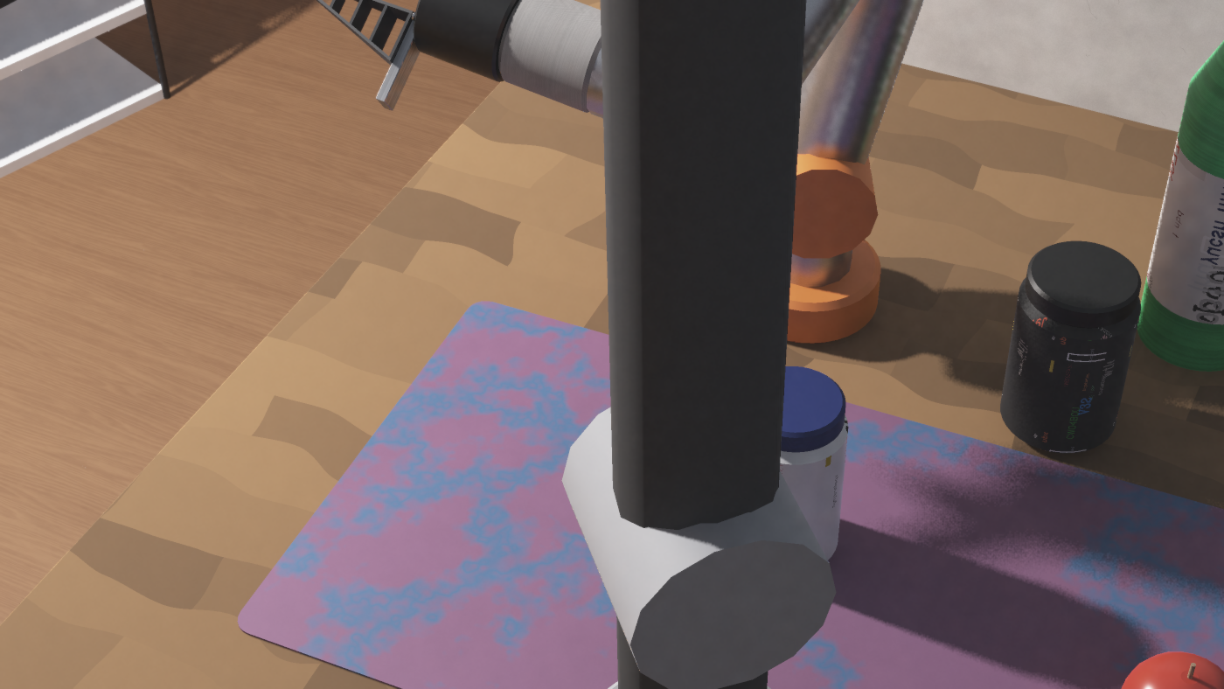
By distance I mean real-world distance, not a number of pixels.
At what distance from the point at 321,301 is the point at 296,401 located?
0.320 ft

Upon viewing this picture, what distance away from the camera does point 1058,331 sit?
3.680 ft

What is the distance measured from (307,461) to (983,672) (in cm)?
42.5

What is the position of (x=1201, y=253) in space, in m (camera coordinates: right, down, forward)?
(0.359, -0.056, 1.183)

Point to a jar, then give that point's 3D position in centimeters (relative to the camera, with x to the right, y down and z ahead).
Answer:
(1071, 346), at (26.5, 0.1, 112.3)

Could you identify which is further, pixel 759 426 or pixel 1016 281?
pixel 1016 281

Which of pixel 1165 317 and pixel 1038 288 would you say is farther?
pixel 1165 317

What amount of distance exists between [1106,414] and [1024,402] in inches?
1.94

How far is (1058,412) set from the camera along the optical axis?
115.9cm

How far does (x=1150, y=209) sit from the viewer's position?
1.36 meters

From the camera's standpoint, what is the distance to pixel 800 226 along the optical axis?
3.957 ft

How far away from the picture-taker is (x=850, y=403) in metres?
1.22

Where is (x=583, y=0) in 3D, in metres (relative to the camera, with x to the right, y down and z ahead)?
(-0.023, -0.279, 1.578)

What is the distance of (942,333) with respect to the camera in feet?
4.17

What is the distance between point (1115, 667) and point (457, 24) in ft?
1.65

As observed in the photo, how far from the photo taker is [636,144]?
2.281ft

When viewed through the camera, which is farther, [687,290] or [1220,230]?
[1220,230]

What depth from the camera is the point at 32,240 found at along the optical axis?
7.883 ft
